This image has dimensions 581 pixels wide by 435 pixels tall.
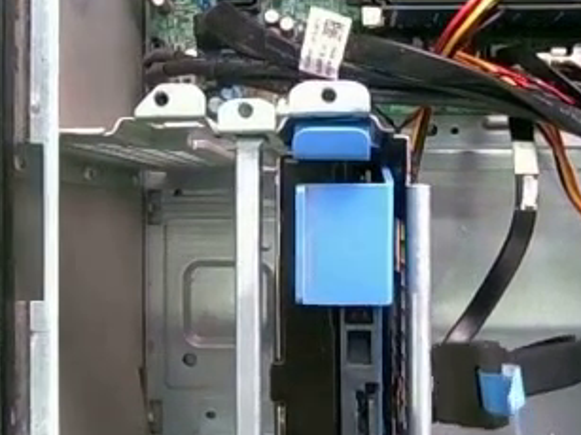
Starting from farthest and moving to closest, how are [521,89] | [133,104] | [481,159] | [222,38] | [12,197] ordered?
1. [481,159]
2. [133,104]
3. [222,38]
4. [521,89]
5. [12,197]

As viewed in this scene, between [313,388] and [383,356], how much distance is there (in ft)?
0.06

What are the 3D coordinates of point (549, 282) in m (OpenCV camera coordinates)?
(0.109, 0.027, 0.311)

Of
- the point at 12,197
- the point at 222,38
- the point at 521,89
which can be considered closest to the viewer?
the point at 12,197

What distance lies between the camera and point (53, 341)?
0.512 feet

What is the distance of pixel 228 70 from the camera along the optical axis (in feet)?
0.81

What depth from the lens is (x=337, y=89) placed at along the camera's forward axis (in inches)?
6.30

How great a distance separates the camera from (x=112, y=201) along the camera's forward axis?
0.892 feet

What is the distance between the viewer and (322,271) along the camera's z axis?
0.526ft

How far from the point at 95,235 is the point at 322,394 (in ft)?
0.38

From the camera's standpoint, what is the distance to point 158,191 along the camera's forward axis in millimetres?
317

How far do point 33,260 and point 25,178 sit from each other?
0.02 metres

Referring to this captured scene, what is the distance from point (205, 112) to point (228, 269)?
0.16 metres

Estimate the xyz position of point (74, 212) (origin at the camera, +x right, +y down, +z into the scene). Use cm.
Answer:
(-6.5, -0.1, 23.2)

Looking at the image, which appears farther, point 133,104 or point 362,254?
point 133,104

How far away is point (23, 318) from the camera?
0.15 meters

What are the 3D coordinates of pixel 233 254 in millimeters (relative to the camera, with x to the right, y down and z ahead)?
(-23, 15, 316)

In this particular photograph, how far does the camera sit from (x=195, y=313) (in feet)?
1.04

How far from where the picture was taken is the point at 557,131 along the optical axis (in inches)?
10.13

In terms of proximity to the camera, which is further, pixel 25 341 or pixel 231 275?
pixel 231 275

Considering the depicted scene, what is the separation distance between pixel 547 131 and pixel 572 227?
0.236ft

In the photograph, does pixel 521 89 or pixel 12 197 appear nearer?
pixel 12 197
